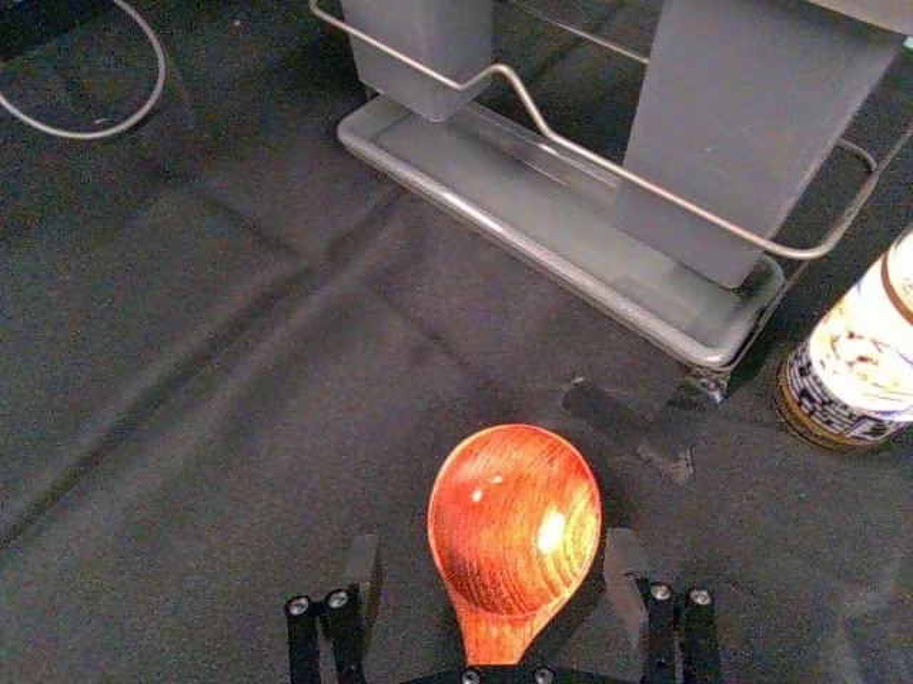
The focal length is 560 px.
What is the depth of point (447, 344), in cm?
26.3
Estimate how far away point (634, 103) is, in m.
0.33
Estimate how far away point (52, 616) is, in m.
0.22
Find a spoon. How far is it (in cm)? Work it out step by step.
Pixel: (515, 512)
Edges: (485, 429), (547, 622)
Size in pixels = sqrt((547 - 485)^2 + (622 - 429)^2) = 203 px
Physical size ≈ 6.8 cm
Distance = focal length * physical size / size in pixels = 560 * 6.8 / 203 = 18.8 cm
